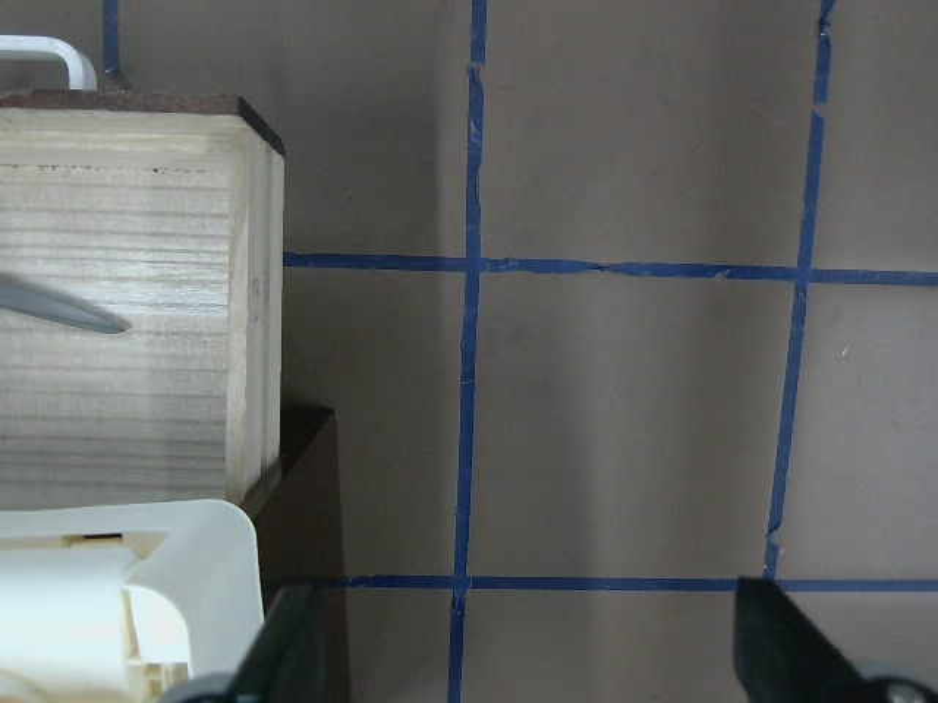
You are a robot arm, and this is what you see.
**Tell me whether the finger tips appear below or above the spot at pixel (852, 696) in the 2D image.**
Above

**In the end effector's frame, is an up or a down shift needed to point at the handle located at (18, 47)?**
Up

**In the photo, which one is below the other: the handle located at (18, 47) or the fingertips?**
The fingertips

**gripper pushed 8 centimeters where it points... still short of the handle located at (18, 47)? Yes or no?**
Yes

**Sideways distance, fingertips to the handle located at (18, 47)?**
23 centimeters to the left

